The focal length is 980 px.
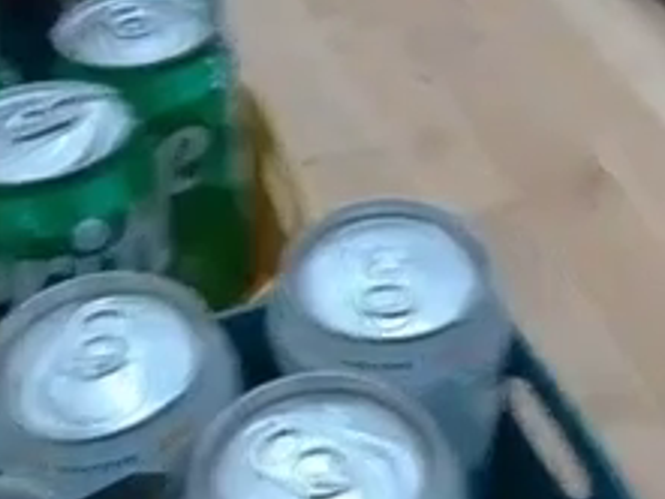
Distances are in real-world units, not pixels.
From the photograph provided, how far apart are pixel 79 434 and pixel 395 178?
0.284m

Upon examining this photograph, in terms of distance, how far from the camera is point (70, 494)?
0.224 metres

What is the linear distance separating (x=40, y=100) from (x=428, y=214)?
127mm

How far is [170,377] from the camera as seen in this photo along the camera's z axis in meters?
0.235

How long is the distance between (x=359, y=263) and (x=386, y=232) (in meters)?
0.013

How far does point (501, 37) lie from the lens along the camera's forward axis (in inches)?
22.49

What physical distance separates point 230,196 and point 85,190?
86 millimetres

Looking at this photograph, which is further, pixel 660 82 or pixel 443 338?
pixel 660 82

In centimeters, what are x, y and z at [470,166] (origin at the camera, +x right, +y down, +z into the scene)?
(6.9, -4.0, 48.5)

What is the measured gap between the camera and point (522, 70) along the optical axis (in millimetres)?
547

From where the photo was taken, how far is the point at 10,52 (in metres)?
0.425

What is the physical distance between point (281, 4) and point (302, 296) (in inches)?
15.35

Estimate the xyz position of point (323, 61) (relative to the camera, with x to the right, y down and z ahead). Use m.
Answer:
(-0.004, -0.104, 0.559)

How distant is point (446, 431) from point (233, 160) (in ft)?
0.504

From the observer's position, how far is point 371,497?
8.19 inches

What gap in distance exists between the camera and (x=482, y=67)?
551mm

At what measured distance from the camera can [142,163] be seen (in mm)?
309

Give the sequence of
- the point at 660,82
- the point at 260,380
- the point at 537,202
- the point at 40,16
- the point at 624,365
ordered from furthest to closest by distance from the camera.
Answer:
the point at 660,82
the point at 537,202
the point at 40,16
the point at 624,365
the point at 260,380

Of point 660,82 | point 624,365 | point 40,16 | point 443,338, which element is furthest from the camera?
point 660,82

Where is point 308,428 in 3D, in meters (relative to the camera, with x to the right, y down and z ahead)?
(-0.005, 0.041, 0.222)

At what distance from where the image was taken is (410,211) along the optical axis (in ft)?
0.895

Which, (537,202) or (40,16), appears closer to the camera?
(40,16)

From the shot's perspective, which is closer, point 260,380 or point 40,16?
point 260,380
